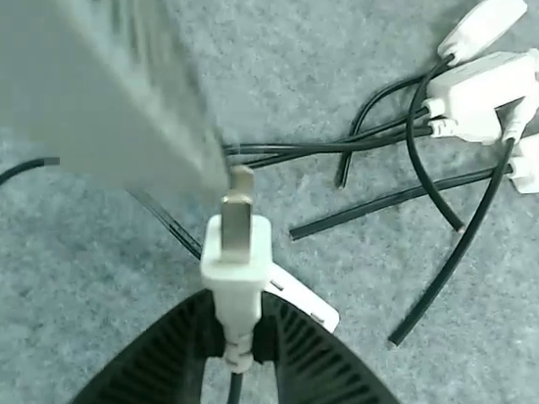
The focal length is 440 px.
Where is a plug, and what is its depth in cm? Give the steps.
Position in the image: (493, 17)
Edge pixels: (468, 12), (493, 41)
Span in the image = √((493 - 468)² + (41 - 12)²) = 38 px
Physical span ≈ 2.1 cm
Depth = focal length · physical span / span in the image = 440 · 2.1 / 38 = 24.3 cm
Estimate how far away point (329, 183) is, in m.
0.223
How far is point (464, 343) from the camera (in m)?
0.211
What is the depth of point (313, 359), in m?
0.095
